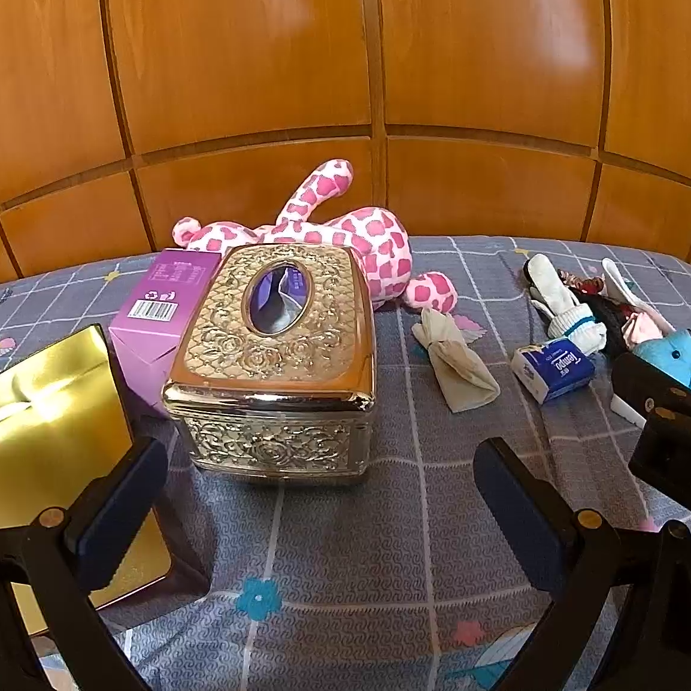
(1) Say how far the beige folded cloth at pixel (x=458, y=365) is from the pink spotted plush at pixel (x=359, y=248). (in cm) A rough figure will do.
Solution: 13 centimetres or so.
(2) need width of the ornate metal tissue box
(in cm) A rough figure will do.
Solution: It measures about 12 centimetres.
(3) Distance of the blue tissue pack at pixel (x=554, y=371) relative to the ornate metal tissue box at pixel (x=278, y=356) in cm? A rough figure will do.
Solution: ~23 centimetres
(4) What's the 3D distance the purple carton at pixel (x=161, y=308) to the open gold tin at pixel (x=18, y=440) in cm? A rough figure will do.
Solution: Looks like 25 centimetres.
(5) So how far away from us is the open gold tin in this picture in cm? A rough figure will do.
Solution: The depth is 28 centimetres.
